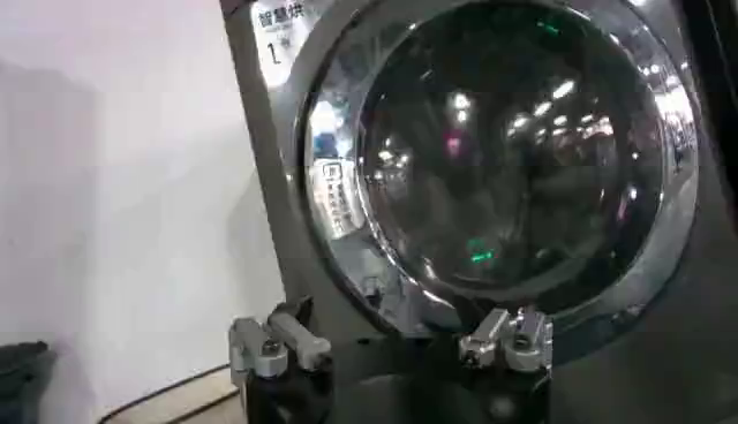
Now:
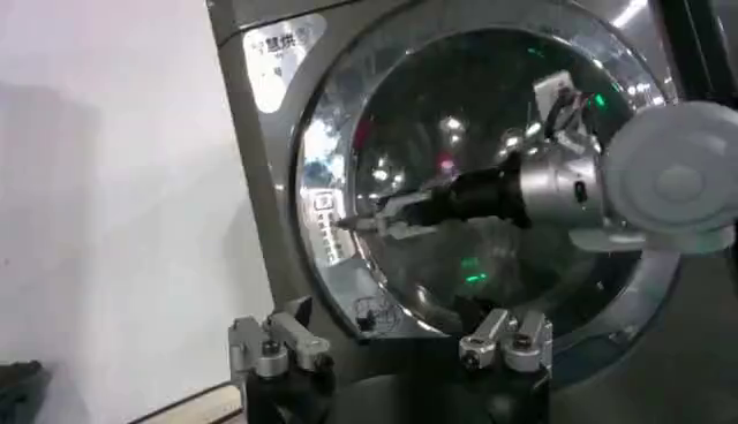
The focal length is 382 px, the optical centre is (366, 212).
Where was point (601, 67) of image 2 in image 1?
[617, 43]
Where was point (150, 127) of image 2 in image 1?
[152, 109]
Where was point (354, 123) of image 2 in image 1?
[364, 94]
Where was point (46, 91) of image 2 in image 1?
[47, 72]
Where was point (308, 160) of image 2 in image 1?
[317, 131]
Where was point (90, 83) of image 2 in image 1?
[91, 64]
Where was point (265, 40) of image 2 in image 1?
[273, 10]
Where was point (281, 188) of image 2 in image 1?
[290, 160]
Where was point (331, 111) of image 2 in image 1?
[340, 81]
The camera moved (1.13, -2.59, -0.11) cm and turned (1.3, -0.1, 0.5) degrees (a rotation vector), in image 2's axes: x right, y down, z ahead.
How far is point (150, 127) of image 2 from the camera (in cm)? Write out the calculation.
Same point in image 1: (152, 109)
Lens distortion: small
With the camera's turn undone = (152, 109) rotated by (-1.3, 0.1, -0.5) degrees = (153, 120)
Disparity in y = 120 - 127 = -7 px, too small to triangulate
Depth ≈ 136.7 cm
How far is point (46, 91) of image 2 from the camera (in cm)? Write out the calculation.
Same point in image 1: (47, 72)
Lens distortion: small
With the camera's turn undone = (47, 72) rotated by (-1.3, 0.1, -0.5) degrees = (49, 85)
Disparity in y = 85 - 91 = -6 px, too small to triangulate
Depth ≈ 137.5 cm
